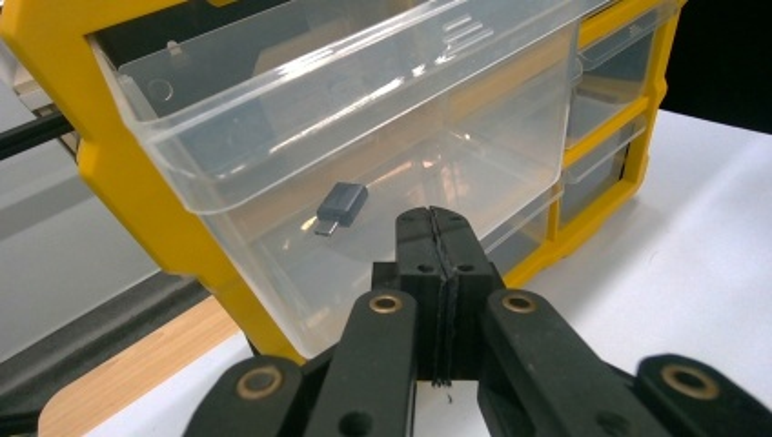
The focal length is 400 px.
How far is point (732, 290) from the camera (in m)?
0.324
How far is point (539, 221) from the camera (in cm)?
34.6
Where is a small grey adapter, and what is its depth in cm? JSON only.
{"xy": [341, 208], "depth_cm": 14.5}
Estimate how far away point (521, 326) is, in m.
0.067
